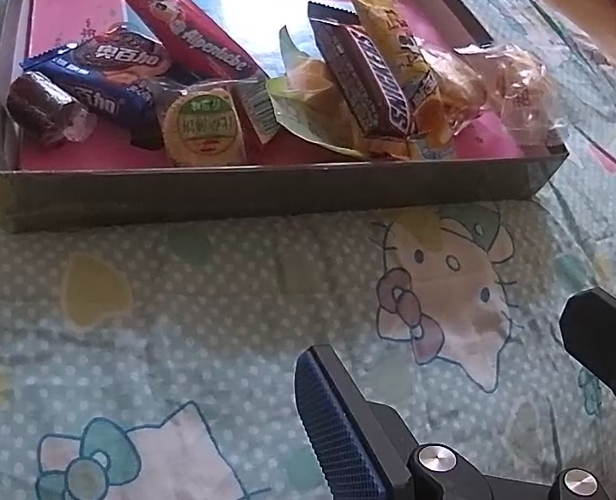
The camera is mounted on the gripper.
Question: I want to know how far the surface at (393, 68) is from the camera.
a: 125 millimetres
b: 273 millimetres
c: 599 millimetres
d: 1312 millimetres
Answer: b

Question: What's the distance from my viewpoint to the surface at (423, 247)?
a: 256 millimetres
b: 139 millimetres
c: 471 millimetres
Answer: a

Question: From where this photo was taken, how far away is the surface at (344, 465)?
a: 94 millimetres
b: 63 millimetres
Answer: a

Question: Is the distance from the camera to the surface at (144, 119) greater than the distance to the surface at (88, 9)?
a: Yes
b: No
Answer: b

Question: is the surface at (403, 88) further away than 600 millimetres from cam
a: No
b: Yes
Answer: a

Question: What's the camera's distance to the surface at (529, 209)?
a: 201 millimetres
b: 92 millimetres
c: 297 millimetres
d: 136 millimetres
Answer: c

